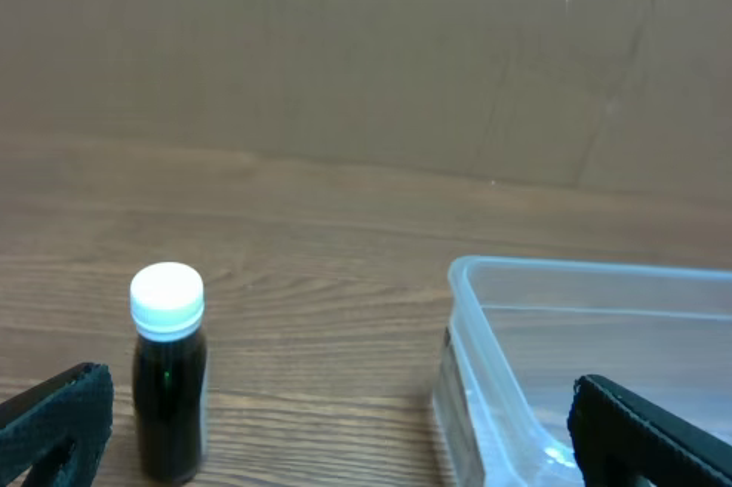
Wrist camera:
Which of the two, the container at (691, 333) or the white cap at (168, 281), is further from the camera?
container
What does the white cap at (168, 281) measure across (cm)? Digits only.
2.8
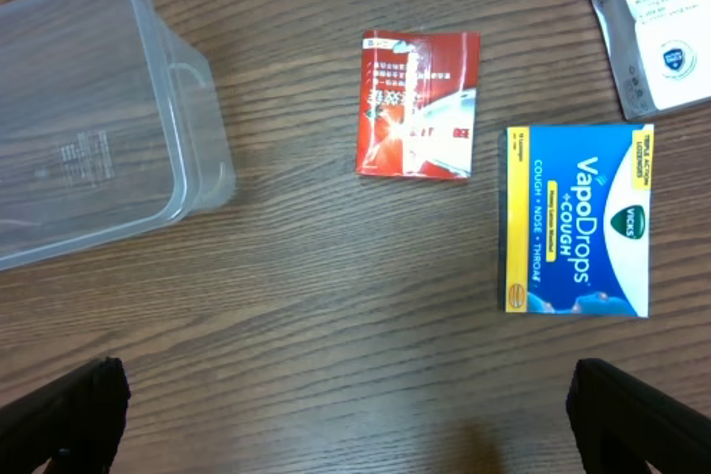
Which of the two, the red box at (420, 66) or the container at (53, 115), is further from the camera?
container
What does the red box at (420, 66) measure across (cm)? Digits only.
6.7
